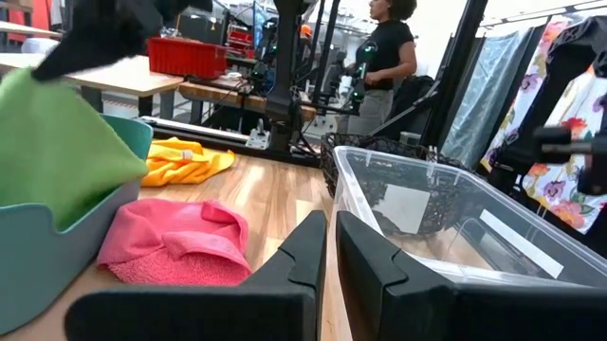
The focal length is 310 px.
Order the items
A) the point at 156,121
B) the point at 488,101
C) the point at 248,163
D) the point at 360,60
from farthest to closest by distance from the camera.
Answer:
the point at 488,101, the point at 360,60, the point at 156,121, the point at 248,163

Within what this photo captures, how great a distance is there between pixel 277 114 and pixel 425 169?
0.401 meters

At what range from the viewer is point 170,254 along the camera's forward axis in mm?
305

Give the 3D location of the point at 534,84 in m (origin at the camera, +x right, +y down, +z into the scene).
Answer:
(1.710, -0.660, 2.270)

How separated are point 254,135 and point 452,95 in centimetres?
50.7

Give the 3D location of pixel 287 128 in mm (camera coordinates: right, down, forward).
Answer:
(-44, -109, 753)

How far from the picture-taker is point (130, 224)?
31.8 cm

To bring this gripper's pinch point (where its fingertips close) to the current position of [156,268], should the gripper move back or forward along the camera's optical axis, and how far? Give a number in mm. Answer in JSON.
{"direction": "forward", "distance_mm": 185}

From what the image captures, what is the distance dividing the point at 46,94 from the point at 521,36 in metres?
3.191

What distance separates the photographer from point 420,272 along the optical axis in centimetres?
6.4

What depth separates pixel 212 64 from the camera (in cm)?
201.0

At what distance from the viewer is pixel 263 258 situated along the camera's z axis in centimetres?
39.1

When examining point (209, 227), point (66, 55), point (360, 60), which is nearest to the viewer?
point (66, 55)

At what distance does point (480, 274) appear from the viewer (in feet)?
0.617

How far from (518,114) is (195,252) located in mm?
2784

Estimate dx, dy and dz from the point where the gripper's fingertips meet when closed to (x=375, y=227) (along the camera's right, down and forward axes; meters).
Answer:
(0.036, 0.017, 0.095)

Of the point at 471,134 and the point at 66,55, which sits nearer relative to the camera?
the point at 66,55

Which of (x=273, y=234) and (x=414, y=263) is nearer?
(x=414, y=263)

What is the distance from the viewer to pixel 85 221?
10.73 inches

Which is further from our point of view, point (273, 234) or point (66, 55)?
point (273, 234)

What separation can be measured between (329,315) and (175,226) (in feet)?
0.746

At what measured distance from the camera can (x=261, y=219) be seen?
481 mm

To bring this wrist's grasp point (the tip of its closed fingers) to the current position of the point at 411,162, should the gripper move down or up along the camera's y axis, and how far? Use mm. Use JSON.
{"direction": "up", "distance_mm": 33}

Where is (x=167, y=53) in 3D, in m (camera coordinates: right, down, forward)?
(-0.882, -0.763, 1.946)

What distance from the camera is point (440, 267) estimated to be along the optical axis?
0.176 meters

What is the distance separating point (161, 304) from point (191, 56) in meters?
2.185

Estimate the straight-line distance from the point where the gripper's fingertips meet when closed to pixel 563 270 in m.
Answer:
0.244
